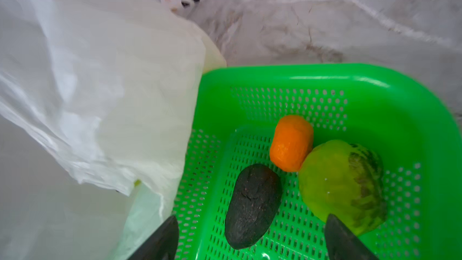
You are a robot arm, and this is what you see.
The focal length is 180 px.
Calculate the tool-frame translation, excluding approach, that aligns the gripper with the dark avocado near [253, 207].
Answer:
right by 0.1 centimeters, down by 7.6 centimeters
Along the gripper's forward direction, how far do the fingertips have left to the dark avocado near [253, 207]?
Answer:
7.4 centimeters
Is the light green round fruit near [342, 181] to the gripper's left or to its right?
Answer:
right
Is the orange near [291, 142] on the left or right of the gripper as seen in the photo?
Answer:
right
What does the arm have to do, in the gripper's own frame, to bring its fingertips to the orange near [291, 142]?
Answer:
right by 4.1 centimeters, down by 2.0 centimeters, forward by 10.4 centimeters
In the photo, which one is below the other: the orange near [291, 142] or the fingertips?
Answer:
the fingertips
